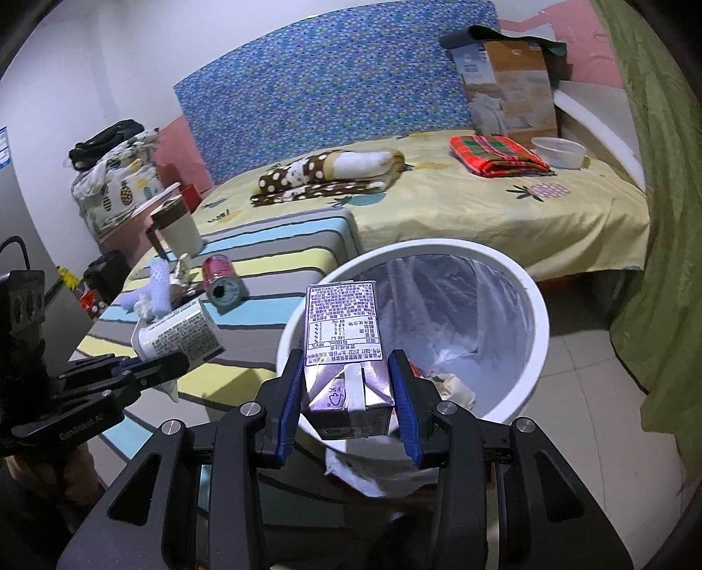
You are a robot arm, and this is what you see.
What's the distance to pixel (184, 260) from the camera position?
(A) 42.7 cm
(B) 89.9 cm
(C) 189.2 cm
(D) 20.3 cm
Answer: (A) 42.7 cm
For my depth test, please say which of pixel (368, 277) and pixel (204, 206) is the farther object.
(A) pixel (204, 206)
(B) pixel (368, 277)
Answer: (A) pixel (204, 206)
Checking: how far is pixel (357, 269) from my camera right now?
(A) 31.8 cm
(B) 69.8 cm
Answer: (A) 31.8 cm
Let me know whether pixel (513, 222) is farther from the camera than 100 cm.
(A) No
(B) Yes
Answer: (A) No
For the log: distance between pixel (368, 277) and pixel (195, 153)?
(A) 344.0 cm
(B) 679.9 cm
(C) 174.1 cm
Answer: (C) 174.1 cm
Please tell me the depth of pixel (195, 153) as seen from the camera.
(A) 142.8 cm
(B) 227.6 cm
Answer: (A) 142.8 cm
